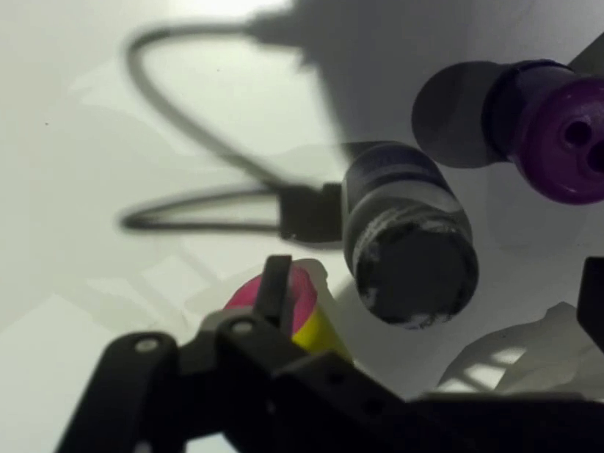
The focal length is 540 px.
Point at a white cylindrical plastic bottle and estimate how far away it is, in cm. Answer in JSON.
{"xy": [410, 236], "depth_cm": 16.6}
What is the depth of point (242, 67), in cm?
23.1
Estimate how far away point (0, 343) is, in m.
0.279
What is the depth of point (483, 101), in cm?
23.5
